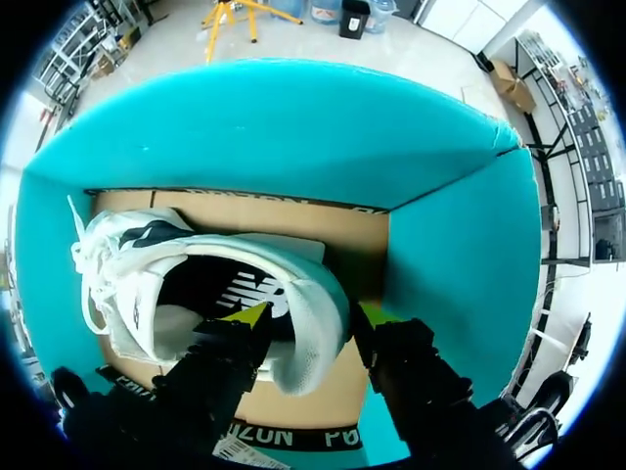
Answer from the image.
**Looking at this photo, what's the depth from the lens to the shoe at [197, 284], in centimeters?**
Maybe 13.3 centimeters.

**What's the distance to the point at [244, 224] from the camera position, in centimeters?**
Depth: 17.8 centimeters.

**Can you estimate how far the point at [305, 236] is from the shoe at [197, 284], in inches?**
Close to 3.9 inches.

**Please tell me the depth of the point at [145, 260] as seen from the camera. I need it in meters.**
About 0.076 meters from the camera.

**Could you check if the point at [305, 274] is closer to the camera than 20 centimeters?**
yes

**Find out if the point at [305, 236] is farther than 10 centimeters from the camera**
yes

